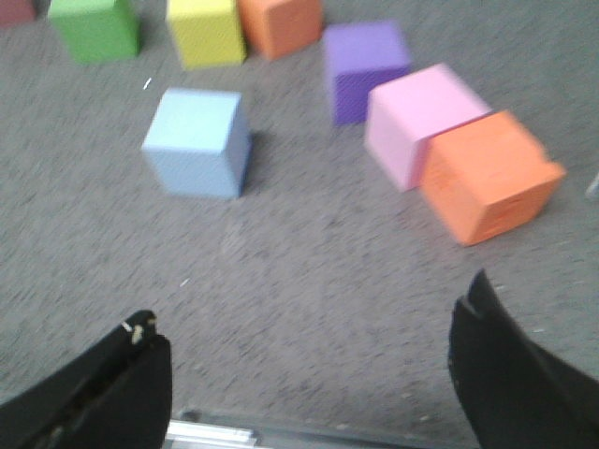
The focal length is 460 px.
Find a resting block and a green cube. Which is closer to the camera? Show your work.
Resting block: at (197, 145), depth ≈ 32.7 cm
Green cube: at (98, 30), depth ≈ 44.7 cm
Comparison: 32.7 < 44.7
Answer: resting block
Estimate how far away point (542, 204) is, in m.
0.324
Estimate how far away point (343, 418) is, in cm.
27.9
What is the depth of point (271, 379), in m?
0.293
